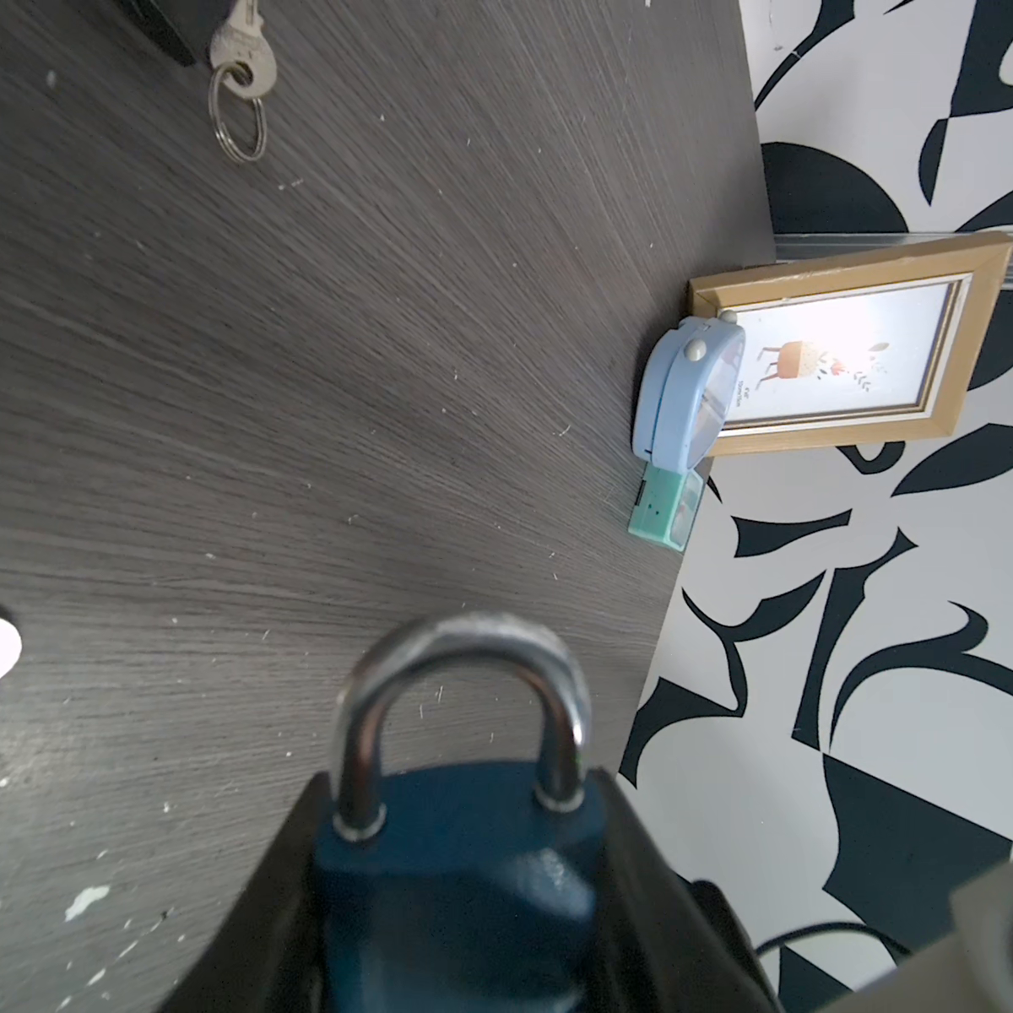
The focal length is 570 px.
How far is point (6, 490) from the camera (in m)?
0.127
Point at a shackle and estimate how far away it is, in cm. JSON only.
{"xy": [453, 631], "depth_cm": 6.5}
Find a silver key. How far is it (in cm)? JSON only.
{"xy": [240, 44], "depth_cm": 14.3}
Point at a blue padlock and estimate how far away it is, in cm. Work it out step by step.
Pixel: (459, 856)
Edges: (333, 812), (604, 812)
Apparent size = 604 − 333 = 271 px
True size ≈ 3.7 cm
Distance = focal length × true size ÷ apparent size = 570 × 3.7 ÷ 271 = 7.8 cm
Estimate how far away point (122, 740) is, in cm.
16.1
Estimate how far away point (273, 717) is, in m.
0.203
